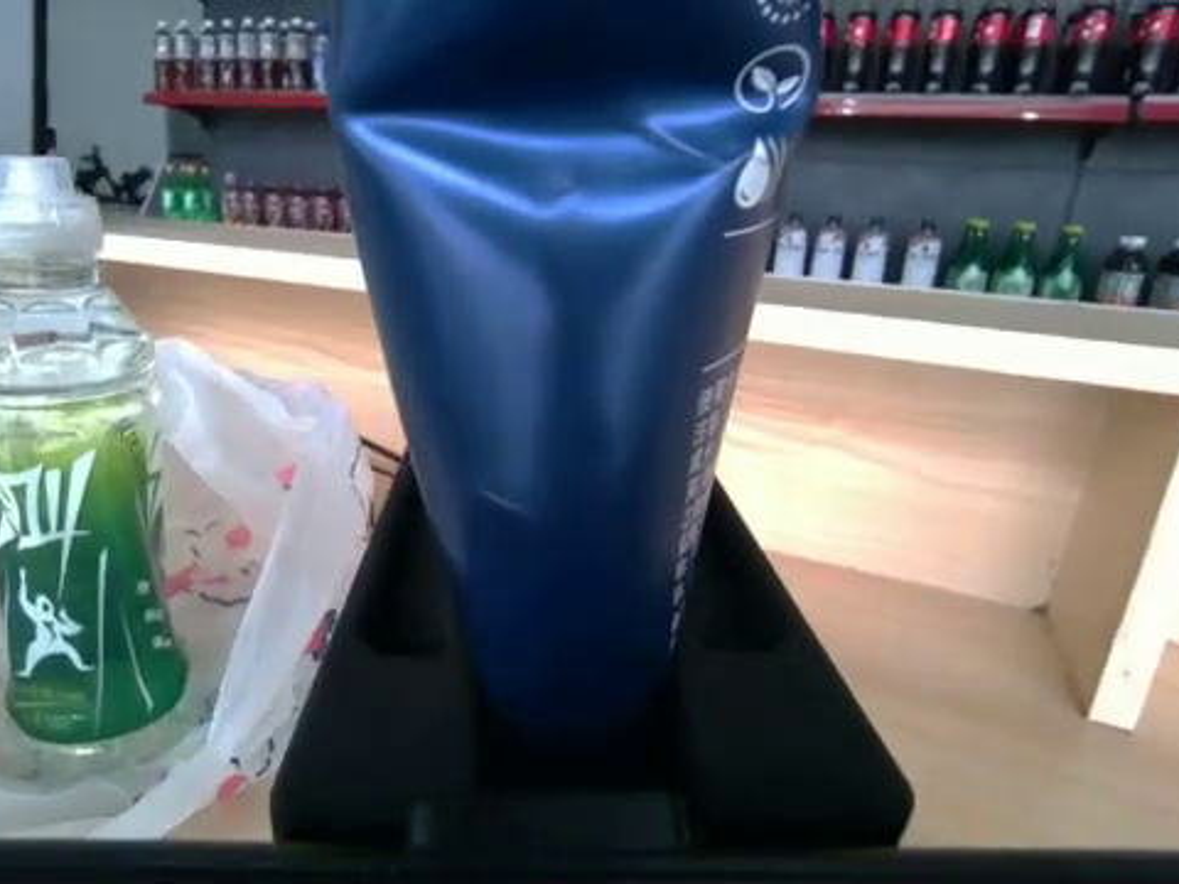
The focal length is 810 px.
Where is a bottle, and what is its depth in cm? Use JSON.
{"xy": [55, 354], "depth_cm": 28.2}
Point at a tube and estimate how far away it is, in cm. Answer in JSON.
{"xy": [568, 133], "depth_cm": 5.0}
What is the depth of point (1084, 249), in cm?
155.0
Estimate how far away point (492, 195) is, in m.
0.050
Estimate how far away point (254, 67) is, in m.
1.951
